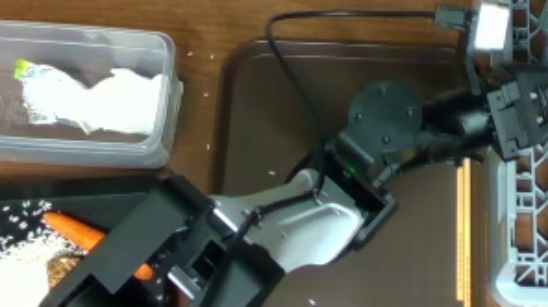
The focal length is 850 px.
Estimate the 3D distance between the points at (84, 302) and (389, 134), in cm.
24.6
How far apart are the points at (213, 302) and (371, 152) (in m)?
0.189
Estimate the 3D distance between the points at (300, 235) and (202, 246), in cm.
8.0
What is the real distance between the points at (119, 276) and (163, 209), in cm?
4.5
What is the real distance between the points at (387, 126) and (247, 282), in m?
0.190
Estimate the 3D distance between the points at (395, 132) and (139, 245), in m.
0.213
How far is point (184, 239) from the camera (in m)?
0.516
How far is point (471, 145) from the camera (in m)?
0.694
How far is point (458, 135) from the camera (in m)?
0.686
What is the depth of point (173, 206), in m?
0.490
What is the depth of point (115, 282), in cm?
47.9
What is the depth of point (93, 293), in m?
0.482
